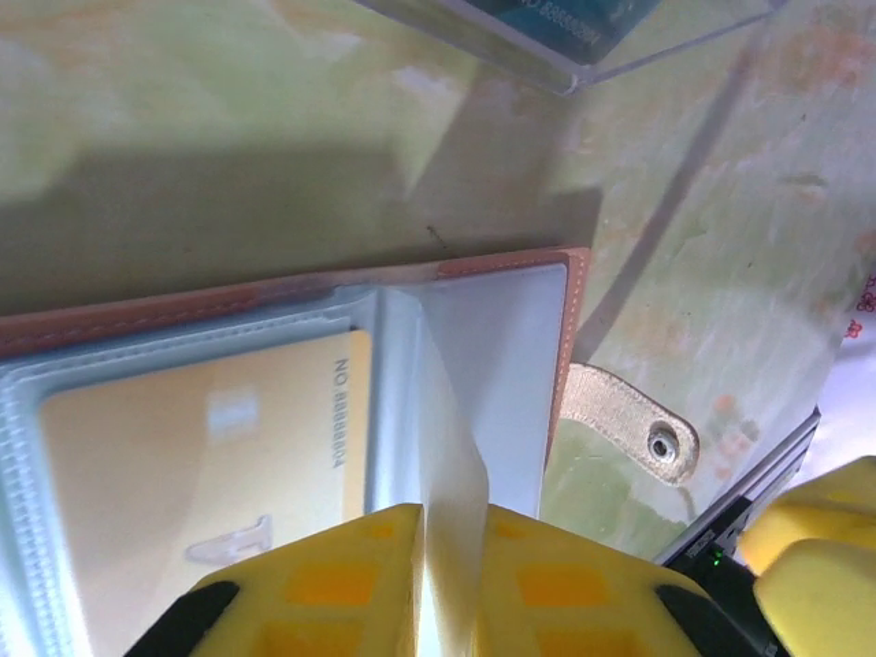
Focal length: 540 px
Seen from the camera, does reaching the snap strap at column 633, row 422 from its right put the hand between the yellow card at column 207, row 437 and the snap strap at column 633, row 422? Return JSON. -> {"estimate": "no"}
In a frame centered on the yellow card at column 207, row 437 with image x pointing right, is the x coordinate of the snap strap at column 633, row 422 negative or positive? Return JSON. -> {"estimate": "positive"}
